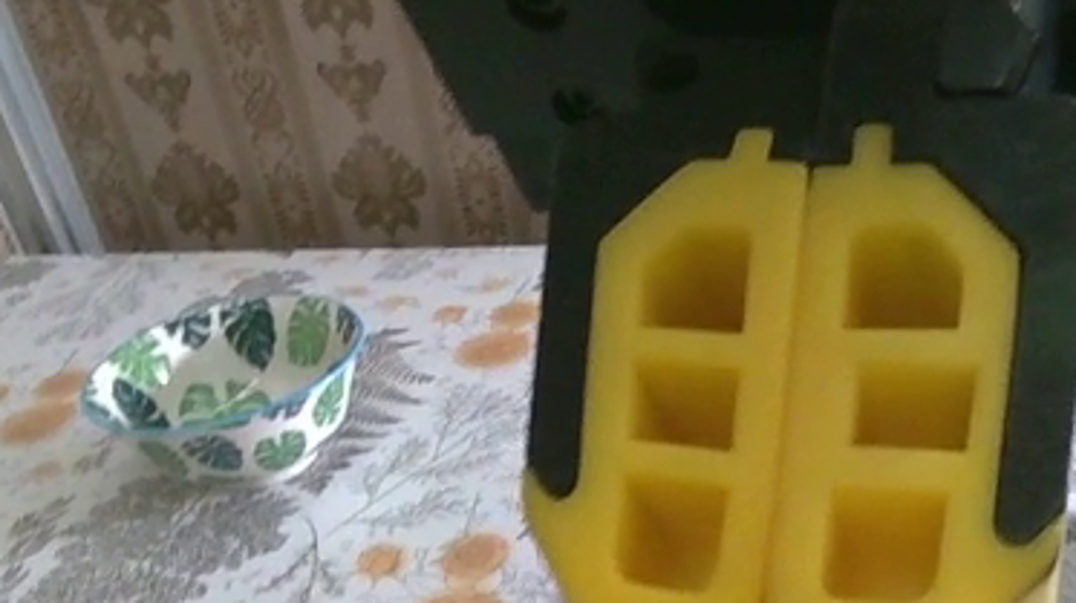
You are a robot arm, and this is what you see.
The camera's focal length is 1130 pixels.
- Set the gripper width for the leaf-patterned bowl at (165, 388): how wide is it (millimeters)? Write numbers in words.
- One hundred seventeen millimetres.
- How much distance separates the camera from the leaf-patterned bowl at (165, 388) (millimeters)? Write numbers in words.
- Five hundred twenty-eight millimetres.
